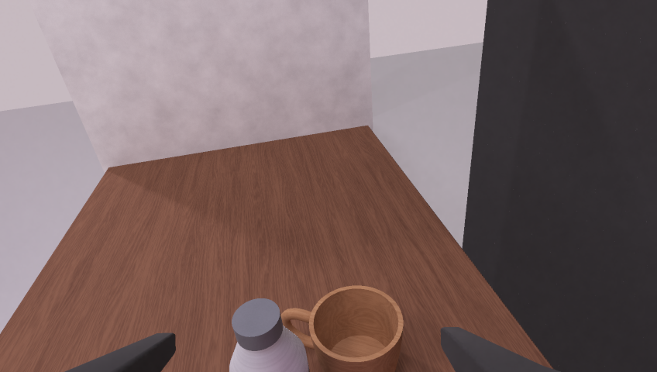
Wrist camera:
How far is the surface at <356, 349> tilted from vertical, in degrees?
90°
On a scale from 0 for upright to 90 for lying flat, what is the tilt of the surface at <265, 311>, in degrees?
90°
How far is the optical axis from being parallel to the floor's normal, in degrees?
59°
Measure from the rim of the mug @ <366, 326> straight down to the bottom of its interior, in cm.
5.7 cm
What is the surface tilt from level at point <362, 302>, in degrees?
85°
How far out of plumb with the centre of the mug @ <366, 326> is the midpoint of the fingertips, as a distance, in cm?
12.7 cm
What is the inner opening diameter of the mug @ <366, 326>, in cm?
7.2 cm
